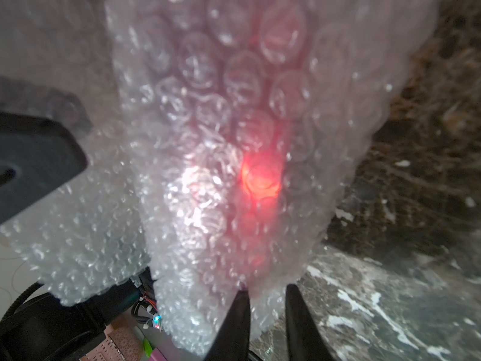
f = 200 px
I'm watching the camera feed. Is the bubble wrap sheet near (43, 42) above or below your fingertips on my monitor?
Above.
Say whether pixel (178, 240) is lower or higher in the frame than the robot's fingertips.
Higher.
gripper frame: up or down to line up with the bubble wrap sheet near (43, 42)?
Up.
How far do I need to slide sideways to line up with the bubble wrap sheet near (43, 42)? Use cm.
7.5 centimetres left.
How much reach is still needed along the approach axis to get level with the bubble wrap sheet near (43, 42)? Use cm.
1.6 centimetres.
